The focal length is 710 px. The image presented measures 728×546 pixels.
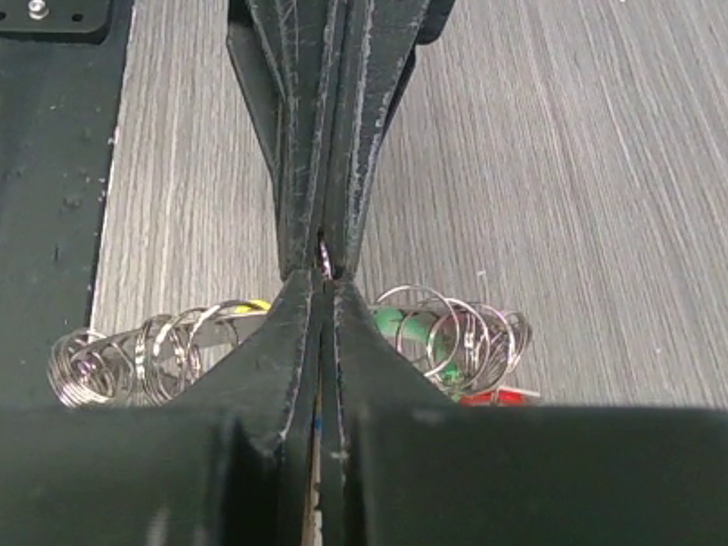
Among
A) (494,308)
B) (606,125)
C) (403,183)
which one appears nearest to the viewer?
(494,308)

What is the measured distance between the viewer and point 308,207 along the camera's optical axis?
0.489 feet

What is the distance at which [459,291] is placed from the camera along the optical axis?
1.062ft

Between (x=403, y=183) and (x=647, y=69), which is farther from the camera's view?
(x=647, y=69)

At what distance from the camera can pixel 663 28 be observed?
0.405 meters

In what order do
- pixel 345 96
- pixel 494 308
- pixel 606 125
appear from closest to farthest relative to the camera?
pixel 345 96 < pixel 494 308 < pixel 606 125

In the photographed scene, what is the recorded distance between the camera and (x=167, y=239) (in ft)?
1.045

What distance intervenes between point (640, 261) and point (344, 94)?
9.46 inches

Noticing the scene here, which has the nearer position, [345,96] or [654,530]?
[654,530]

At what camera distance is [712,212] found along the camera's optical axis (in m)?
0.356

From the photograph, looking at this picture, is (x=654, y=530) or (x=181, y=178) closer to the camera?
(x=654, y=530)

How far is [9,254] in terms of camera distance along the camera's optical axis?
30.7 cm

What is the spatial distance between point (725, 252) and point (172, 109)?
0.918ft

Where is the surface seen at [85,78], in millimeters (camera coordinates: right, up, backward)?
(-143, 99, -349)

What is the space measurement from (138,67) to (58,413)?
0.355 m

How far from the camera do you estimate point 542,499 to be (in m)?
0.033

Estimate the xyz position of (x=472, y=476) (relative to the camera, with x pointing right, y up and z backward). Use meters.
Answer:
(0.005, -0.009, -0.034)

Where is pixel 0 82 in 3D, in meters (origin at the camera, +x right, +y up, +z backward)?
(-0.183, 0.096, -0.341)

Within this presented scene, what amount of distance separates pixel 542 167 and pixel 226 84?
16.7cm

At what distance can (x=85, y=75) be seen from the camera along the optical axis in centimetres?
34.9

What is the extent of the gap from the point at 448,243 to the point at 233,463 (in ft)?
0.972

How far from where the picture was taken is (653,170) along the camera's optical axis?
36.2cm

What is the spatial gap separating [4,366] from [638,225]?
29.4 cm
